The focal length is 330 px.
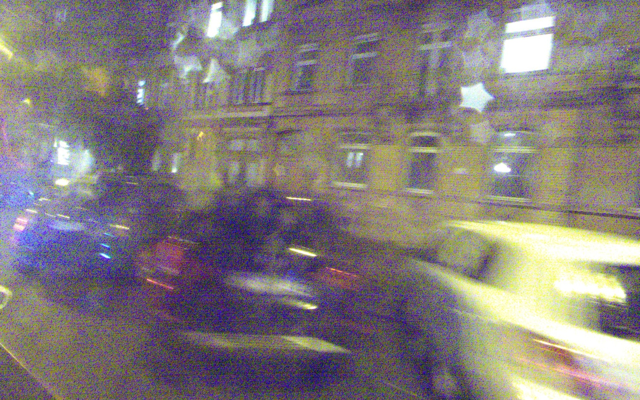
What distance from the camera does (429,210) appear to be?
11.1 metres

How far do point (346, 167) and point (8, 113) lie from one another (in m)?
36.5

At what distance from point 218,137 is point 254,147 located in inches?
89.6

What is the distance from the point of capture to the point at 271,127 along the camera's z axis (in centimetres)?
1479

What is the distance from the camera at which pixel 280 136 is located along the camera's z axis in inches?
590

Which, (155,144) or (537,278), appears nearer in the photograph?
(537,278)

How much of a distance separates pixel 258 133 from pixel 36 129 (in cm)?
2453

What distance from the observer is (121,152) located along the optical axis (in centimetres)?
1693

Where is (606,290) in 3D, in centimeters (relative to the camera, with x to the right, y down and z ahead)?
(163, 45, 187)

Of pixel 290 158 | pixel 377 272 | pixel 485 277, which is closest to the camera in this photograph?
pixel 485 277

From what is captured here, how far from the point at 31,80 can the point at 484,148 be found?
34400mm

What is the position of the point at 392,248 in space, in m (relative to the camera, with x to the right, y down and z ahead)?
(1.70, 0.91, 7.93)

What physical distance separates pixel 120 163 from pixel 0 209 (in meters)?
8.10

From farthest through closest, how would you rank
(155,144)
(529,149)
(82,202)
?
(155,144), (529,149), (82,202)

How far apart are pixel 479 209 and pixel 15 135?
134 ft

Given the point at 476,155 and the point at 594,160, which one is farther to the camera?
the point at 476,155

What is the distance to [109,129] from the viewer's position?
16.8 m

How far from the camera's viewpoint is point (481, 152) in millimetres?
10305

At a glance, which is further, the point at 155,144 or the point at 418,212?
the point at 155,144

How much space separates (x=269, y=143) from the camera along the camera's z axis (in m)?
14.8

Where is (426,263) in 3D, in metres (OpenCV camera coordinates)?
(1.15, 0.58, 3.61)

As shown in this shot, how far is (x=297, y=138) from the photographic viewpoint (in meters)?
16.3

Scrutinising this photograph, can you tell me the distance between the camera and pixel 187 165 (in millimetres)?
17783
